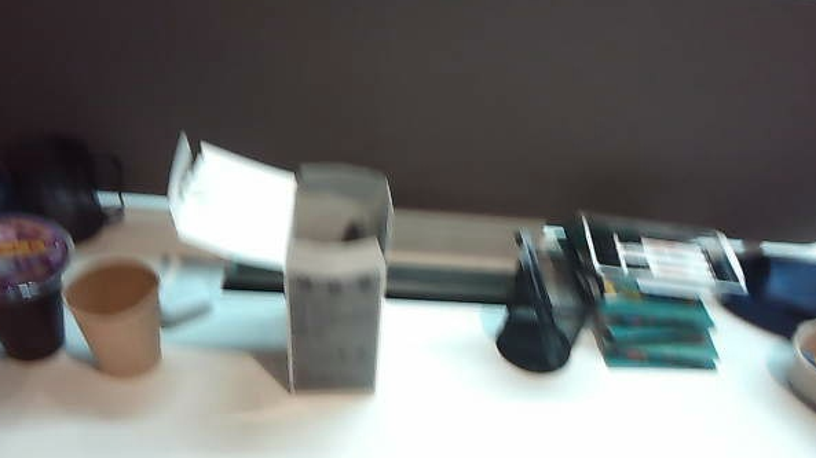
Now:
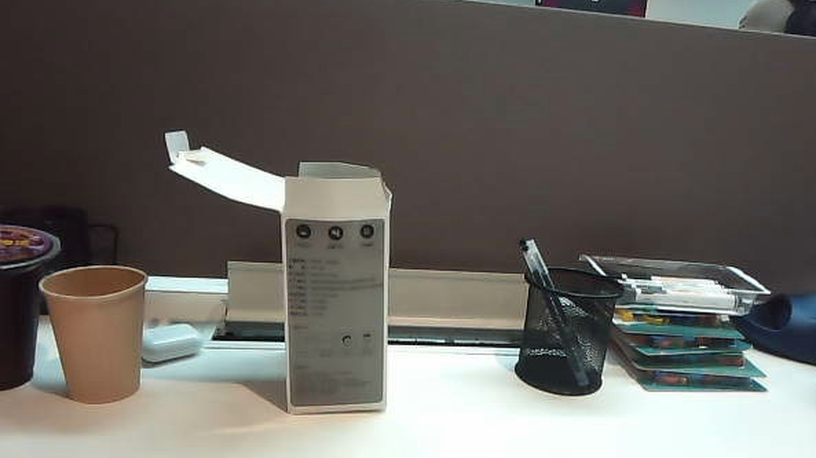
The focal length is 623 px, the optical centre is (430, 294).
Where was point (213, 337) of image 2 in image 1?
[223, 286]
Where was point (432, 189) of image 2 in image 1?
[438, 134]
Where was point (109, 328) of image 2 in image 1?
[131, 332]
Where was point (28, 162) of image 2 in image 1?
[20, 93]
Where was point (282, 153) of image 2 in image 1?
[283, 94]
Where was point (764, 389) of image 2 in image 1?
[717, 370]
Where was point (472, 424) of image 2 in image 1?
[449, 413]
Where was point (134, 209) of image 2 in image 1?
[134, 140]
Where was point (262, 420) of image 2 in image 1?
[270, 402]
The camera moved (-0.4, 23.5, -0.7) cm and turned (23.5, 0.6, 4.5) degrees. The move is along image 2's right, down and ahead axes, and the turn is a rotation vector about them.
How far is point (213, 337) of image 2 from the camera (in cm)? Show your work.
Match in image 1: (223, 286)
Lens distortion: small
Corrected for the turn = (223, 286) rotated by (-23.5, -0.6, -4.5) degrees = (207, 575)
Shift in y = 575 - 337 = 238 px
Pixels from centre = 575 - 294 = 281 px
Depth = (focal length * move down - pixels from centre * move ahead) / shift = (623 * 23.5 - 281 * (-0.7)) / 238 = (14640.5 - (-196.7)) / 238 = 14837.2 / 238 = 62.3 cm
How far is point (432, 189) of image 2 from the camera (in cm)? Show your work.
Match in image 1: (438, 134)
Lens distortion: small
Corrected for the turn = (438, 134) rotated by (-23.5, -0.6, -4.5) degrees = (429, 394)
Shift in y = 394 - 189 = 205 px
Pixels from centre = 394 - 294 = 100 px
Depth = (focal length * move down - pixels from centre * move ahead) / shift = (623 * 23.5 - 100 * (-0.7)) / 205 = (14640.5 - (-70)) / 205 = 14710.5 / 205 = 71.8 cm
